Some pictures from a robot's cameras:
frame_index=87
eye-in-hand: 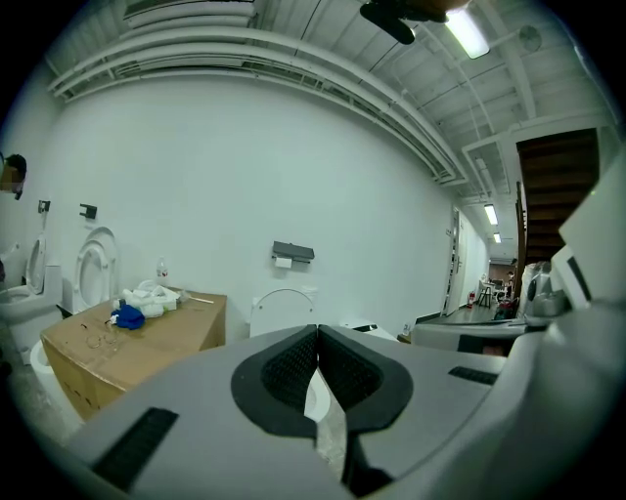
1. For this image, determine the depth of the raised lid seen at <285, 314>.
2.5 ft
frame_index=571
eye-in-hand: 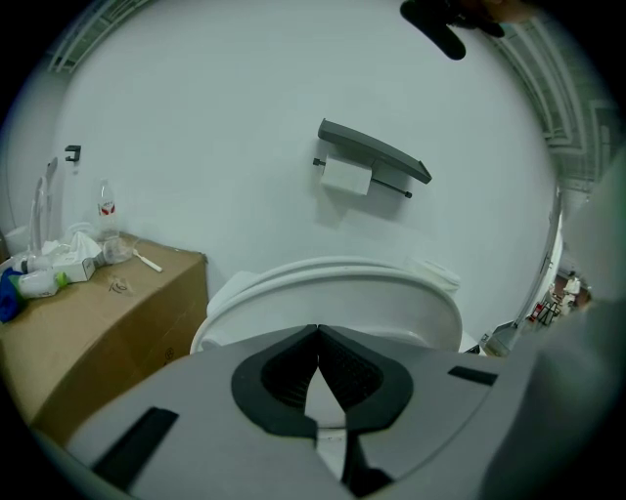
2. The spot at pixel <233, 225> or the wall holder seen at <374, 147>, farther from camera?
the spot at pixel <233, 225>
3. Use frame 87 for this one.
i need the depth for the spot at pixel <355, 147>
4.0 ft
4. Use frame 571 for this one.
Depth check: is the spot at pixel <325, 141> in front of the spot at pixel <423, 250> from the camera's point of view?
yes
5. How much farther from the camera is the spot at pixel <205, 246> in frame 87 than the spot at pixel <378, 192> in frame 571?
1.5 ft
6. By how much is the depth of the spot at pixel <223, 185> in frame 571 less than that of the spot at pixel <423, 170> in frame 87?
4.5 ft
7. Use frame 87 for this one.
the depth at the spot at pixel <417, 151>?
4.7 ft
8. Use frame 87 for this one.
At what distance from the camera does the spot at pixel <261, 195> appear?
3.1 ft
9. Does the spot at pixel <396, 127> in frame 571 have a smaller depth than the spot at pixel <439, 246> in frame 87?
yes
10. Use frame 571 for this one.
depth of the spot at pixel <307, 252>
1.4 ft
